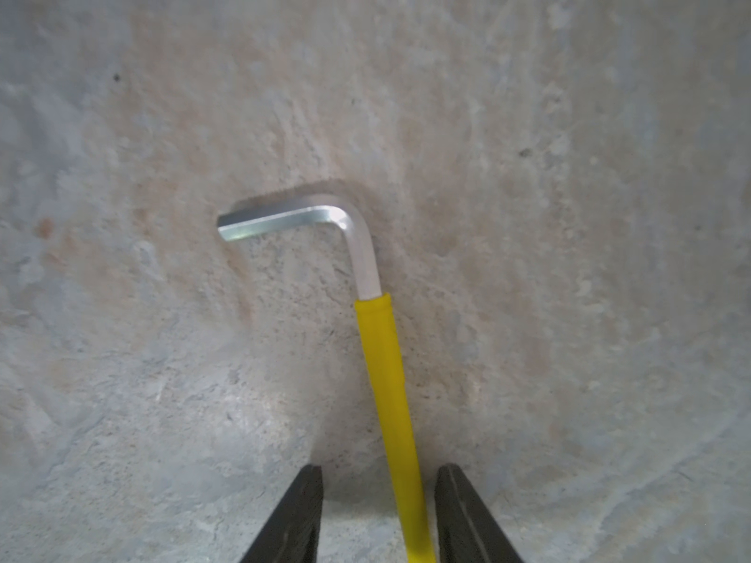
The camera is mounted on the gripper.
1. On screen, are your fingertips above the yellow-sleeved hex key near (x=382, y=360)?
No.
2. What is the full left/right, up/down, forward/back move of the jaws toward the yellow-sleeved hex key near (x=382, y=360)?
Approximately 0mm to the left, 36mm up and 4mm forward.
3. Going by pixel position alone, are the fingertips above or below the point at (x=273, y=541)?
In the photo, the fingertips are above the point at (x=273, y=541).
